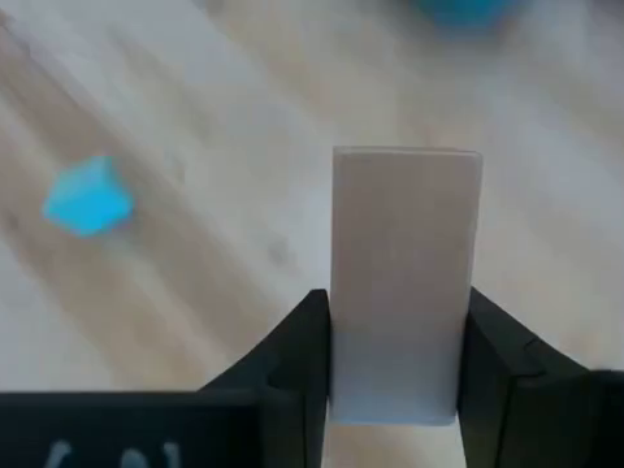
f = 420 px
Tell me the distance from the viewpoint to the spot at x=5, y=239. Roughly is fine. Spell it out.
Nine inches
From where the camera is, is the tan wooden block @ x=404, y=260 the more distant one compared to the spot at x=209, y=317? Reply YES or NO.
NO
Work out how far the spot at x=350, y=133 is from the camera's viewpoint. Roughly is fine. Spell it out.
Ten inches
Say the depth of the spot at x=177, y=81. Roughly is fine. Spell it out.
Eleven inches
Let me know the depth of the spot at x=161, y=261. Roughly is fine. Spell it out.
Nine inches
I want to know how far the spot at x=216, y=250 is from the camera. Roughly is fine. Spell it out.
Nine inches
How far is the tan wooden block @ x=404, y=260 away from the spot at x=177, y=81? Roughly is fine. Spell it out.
Nine inches
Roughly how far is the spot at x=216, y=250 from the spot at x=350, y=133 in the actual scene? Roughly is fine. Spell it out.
Four inches
